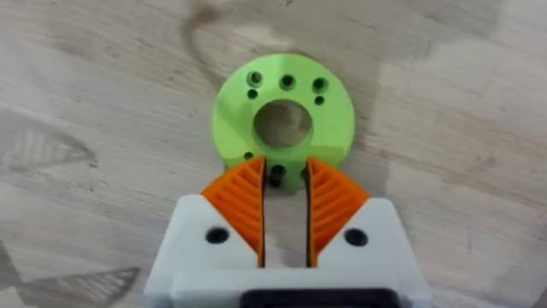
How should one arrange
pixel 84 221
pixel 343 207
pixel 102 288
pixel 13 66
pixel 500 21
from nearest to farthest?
1. pixel 343 207
2. pixel 500 21
3. pixel 13 66
4. pixel 84 221
5. pixel 102 288

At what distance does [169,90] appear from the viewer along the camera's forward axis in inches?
8.11

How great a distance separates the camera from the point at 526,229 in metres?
0.233

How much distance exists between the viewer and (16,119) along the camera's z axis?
0.713 feet

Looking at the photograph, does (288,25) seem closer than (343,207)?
No

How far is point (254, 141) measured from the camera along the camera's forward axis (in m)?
0.202

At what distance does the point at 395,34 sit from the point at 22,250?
324mm

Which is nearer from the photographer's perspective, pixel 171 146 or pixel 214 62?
pixel 214 62

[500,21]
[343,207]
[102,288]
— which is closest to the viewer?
[343,207]

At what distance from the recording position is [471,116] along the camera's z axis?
20.4 cm

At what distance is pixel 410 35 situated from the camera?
0.189 meters

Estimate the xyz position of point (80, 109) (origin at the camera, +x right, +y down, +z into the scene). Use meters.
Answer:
(-0.131, -0.030, 0.213)

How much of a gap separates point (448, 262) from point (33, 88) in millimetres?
327

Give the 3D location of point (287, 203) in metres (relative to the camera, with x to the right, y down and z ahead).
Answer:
(0.010, 0.037, 0.235)

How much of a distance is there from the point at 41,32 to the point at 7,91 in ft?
0.163

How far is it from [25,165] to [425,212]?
29.6 cm

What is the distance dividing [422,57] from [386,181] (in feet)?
0.284

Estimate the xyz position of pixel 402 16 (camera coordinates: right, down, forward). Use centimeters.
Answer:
(7.8, -8.3, 18.5)

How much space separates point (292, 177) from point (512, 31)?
16.1 cm

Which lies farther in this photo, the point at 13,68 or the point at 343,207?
the point at 13,68

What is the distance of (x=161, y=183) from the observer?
23.1 cm

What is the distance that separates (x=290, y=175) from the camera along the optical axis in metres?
0.204

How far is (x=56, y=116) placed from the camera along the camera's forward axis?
0.216 m
